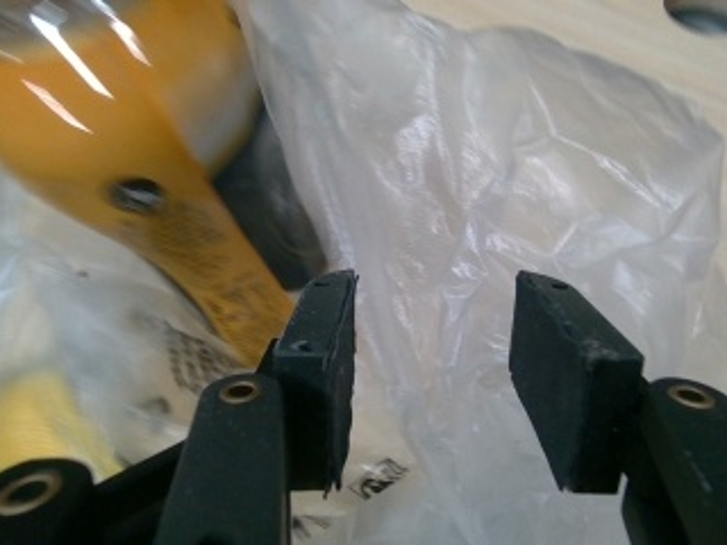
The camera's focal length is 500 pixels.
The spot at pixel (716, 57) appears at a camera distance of 24 centimeters.
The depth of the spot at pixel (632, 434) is 7 centimeters.
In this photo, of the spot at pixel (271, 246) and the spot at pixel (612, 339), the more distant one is the spot at pixel (271, 246).
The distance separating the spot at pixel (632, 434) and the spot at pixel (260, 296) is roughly 11 centimeters.
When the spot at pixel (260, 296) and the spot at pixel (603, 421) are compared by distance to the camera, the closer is the spot at pixel (603, 421).
